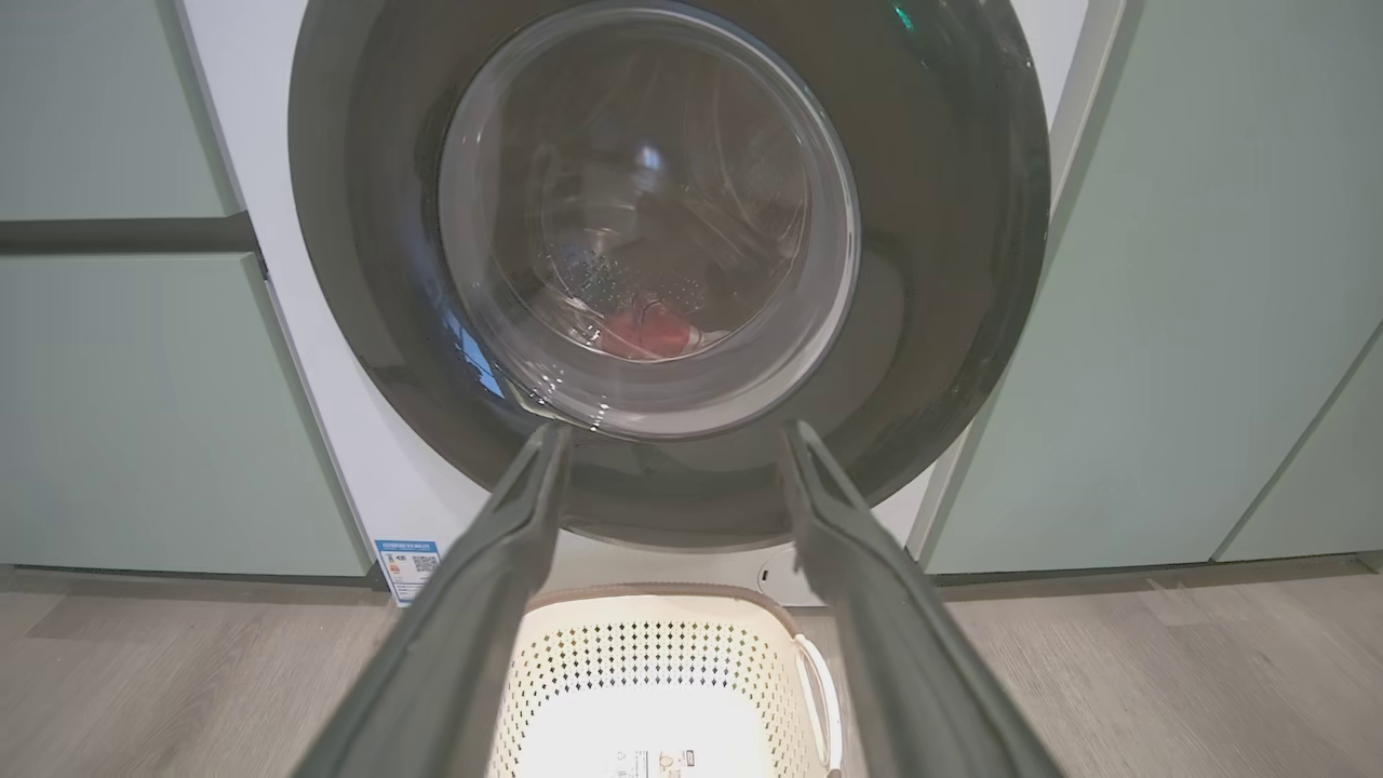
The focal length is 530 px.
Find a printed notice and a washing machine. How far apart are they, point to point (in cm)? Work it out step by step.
Printed notice: pixel (411, 558), depth ≈ 59.9 cm
Washing machine: pixel (645, 219), depth ≈ 43.2 cm
Difference in the image plane ≈ 43.5 cm
Depth difference = 59.9 − 43.2 = 16.7 cm
Total distance = √(difference in the image plane² + depth difference²) = √(43.5² + 16.7²) = 46.6 cm
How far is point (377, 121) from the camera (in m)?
0.342
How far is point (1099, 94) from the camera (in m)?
0.369
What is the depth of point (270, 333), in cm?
44.8
